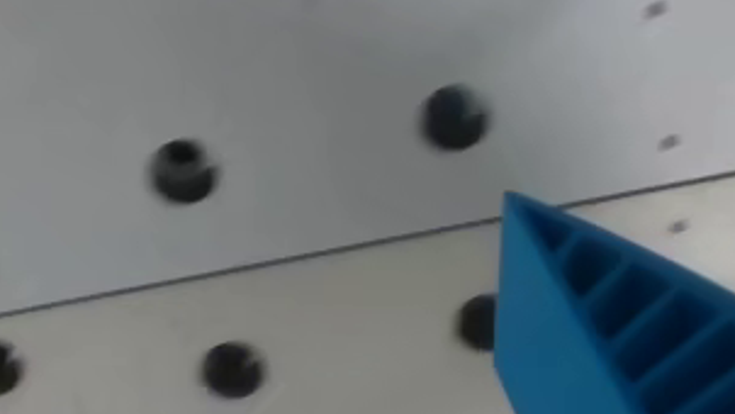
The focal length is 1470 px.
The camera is thirty-five centimetres above the table.
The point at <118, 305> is zero centimetres above the table.
